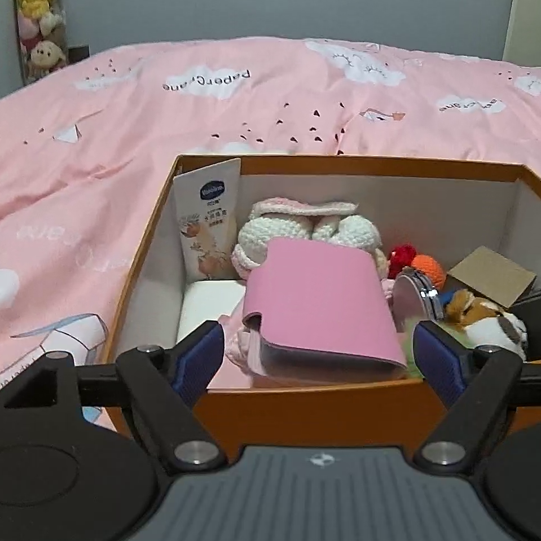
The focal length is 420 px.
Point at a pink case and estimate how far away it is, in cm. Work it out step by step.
Position in the image: (314, 297)
Endpoints: (244, 299), (387, 303)
Apparent size = sqrt((387 - 244)^2 + (303 - 299)^2) = 143 px
True size ≈ 7.8 cm
Distance = focal length * true size / apparent size = 420 * 7.8 / 143 = 22.9 cm
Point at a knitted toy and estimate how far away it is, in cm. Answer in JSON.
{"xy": [336, 223], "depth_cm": 31.2}
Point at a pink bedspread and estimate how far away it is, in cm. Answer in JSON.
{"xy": [4, 253], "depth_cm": 26.8}
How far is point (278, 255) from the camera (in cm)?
25.0
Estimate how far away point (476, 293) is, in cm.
30.2
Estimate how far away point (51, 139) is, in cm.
50.6
